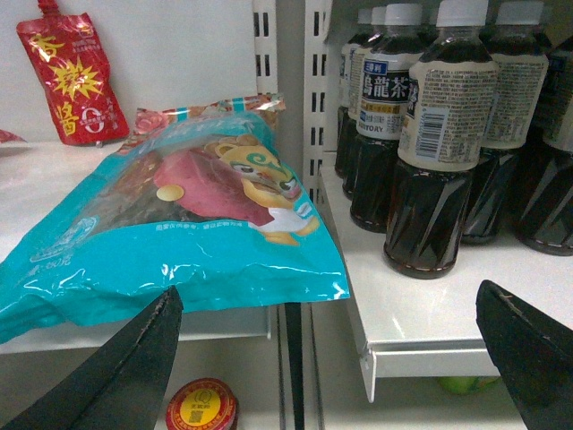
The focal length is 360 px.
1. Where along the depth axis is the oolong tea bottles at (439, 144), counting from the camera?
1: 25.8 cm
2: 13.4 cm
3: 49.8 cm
1
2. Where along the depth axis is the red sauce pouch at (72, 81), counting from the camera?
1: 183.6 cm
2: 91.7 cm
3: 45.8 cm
3
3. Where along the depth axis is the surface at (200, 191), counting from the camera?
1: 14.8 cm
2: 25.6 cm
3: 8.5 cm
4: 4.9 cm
2
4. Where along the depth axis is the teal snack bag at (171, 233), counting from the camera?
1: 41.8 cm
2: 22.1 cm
2
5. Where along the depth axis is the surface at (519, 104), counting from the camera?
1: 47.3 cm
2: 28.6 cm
2
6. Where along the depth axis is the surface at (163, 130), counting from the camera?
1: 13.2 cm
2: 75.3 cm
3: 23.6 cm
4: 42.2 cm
4
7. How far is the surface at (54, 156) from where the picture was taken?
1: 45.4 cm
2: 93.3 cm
1
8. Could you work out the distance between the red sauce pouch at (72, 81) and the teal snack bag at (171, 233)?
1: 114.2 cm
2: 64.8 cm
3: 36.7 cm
3
